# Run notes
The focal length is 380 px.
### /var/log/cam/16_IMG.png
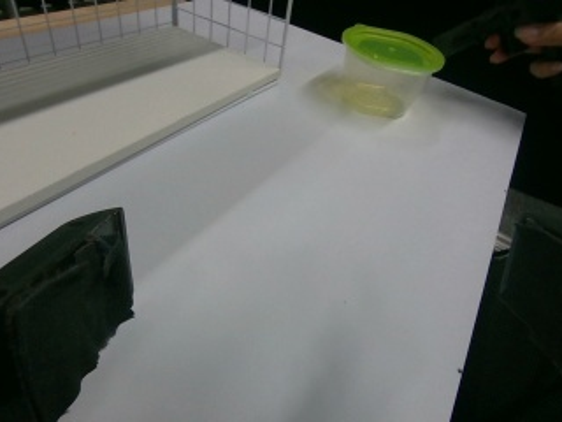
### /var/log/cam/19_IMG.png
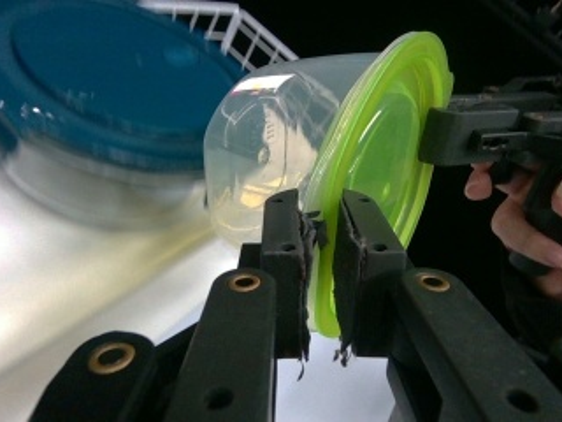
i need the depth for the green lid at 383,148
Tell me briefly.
About 16.3 cm.
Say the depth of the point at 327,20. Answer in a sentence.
Its depth is about 112.6 cm.
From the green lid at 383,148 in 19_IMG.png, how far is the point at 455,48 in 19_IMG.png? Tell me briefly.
Roughly 100.9 cm.
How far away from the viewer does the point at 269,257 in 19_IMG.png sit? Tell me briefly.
About 7.6 cm from the camera.
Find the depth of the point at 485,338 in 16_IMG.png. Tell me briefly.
Looks like 22.9 cm.
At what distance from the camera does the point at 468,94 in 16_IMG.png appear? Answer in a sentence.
I'd estimate 49.1 cm.
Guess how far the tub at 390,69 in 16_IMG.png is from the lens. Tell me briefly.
35.0 cm.
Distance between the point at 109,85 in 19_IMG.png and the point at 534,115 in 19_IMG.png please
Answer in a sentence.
It's about 19.9 cm.
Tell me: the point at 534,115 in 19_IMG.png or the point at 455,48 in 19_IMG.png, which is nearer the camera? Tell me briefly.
The point at 534,115 in 19_IMG.png, it seems.
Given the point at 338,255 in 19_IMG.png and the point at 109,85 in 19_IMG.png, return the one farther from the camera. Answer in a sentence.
The more distant is the point at 109,85 in 19_IMG.png.
